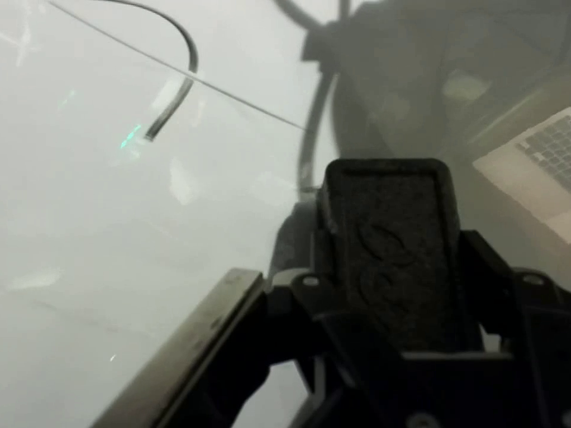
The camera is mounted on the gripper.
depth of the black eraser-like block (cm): 16.1
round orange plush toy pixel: No round orange plush toy in view
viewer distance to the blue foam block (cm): Can't see any blue foam block
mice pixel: No mice in view
